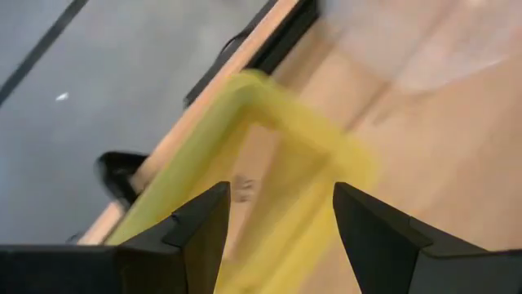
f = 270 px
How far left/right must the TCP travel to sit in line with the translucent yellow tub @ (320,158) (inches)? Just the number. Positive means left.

-1.7

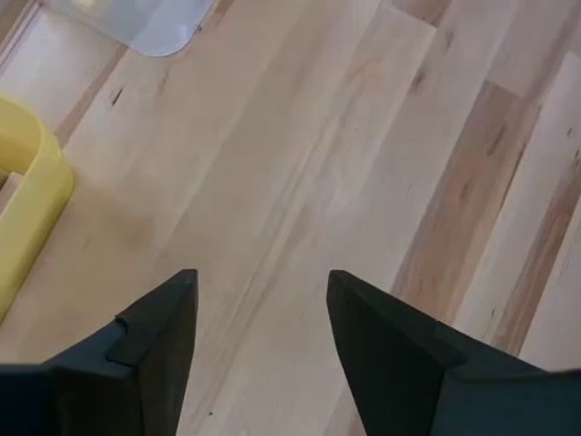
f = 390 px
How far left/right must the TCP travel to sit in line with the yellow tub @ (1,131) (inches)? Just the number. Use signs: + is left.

+6.0

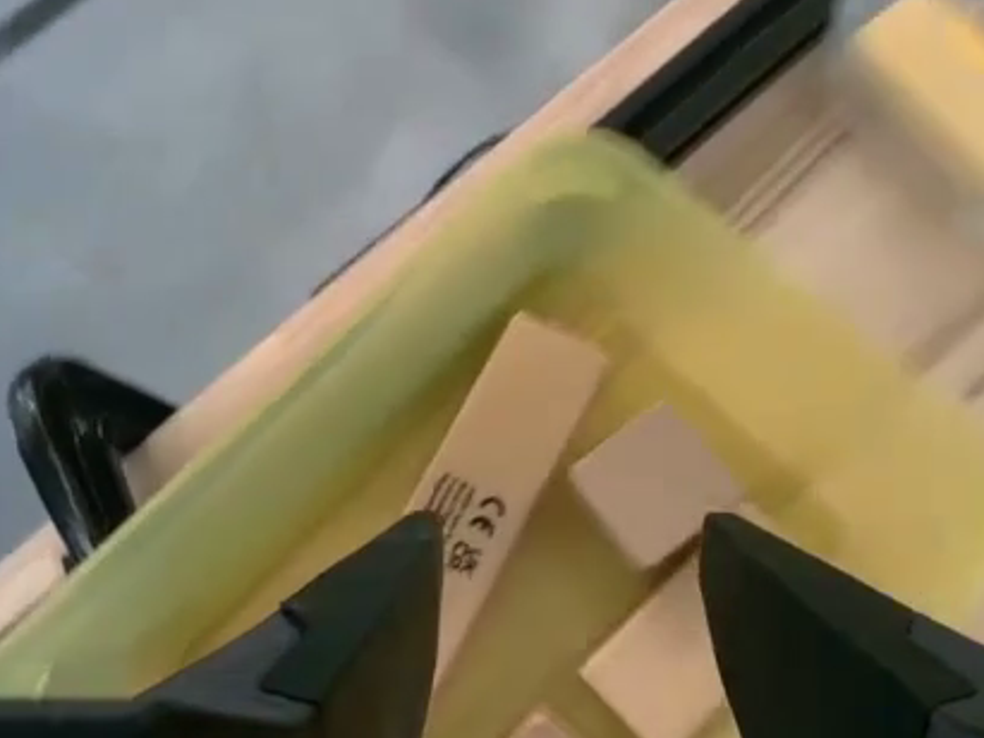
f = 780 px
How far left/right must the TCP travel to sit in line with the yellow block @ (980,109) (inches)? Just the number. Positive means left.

-4.6

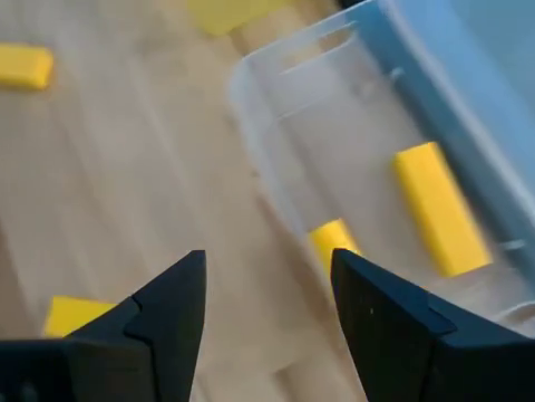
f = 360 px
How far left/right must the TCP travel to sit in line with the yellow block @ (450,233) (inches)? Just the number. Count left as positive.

-5.2

